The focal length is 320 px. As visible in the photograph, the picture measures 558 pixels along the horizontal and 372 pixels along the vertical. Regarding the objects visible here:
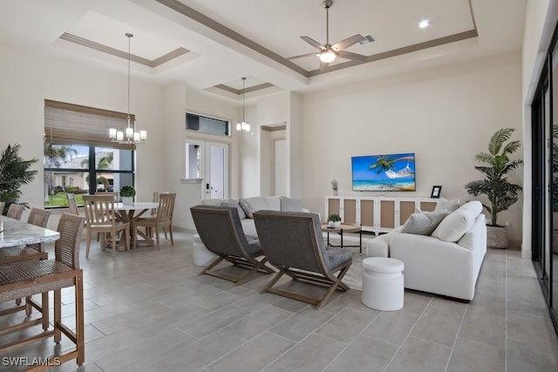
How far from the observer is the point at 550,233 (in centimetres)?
283

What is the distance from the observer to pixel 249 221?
17.0 feet

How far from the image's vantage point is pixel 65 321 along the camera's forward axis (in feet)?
8.63

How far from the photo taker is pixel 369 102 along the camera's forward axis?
7.10 metres

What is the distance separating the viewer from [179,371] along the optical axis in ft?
6.33

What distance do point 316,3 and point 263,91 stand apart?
3915mm

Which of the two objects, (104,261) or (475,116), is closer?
(104,261)

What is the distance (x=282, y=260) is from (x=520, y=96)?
525 centimetres

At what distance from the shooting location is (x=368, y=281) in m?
2.91

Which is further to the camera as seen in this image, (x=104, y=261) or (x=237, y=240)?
(x=104, y=261)

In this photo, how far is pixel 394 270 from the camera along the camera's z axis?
111 inches

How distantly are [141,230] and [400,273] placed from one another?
5717mm

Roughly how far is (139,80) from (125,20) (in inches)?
116

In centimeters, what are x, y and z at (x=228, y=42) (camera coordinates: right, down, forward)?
(-83, -237, 523)

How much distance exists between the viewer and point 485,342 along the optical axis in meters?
2.26

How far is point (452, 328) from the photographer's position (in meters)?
2.48

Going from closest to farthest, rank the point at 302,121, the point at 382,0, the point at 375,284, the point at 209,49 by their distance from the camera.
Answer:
the point at 375,284, the point at 382,0, the point at 209,49, the point at 302,121

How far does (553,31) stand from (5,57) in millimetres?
7349

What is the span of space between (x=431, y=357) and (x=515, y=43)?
539cm

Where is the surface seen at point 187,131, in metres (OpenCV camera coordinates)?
(-2.30, -1.37, 7.95)

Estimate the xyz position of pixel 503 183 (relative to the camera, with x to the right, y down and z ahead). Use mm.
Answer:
(3667, -43, 5191)

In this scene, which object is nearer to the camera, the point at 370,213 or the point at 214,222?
the point at 214,222

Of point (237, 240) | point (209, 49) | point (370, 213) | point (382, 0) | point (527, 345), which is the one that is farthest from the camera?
point (370, 213)
